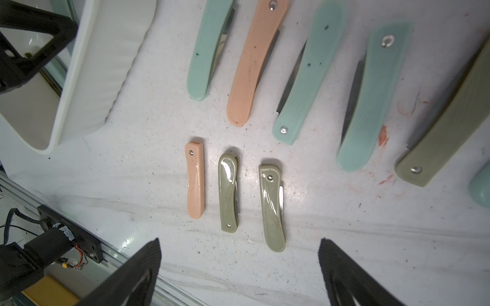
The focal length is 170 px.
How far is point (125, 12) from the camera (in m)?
0.129
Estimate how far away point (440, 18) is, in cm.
10.2
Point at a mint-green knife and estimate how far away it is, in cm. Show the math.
Pixel: (217, 19)
Edge pixels: (195, 44), (221, 52)
Apparent span = sqrt((221 - 195)^2 + (52 - 44)^2) = 27 px
Actual span ≈ 2.3 cm
Depth = focal length * actual span / apparent span = 170 * 2.3 / 27 = 14.5 cm
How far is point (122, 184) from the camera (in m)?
0.274
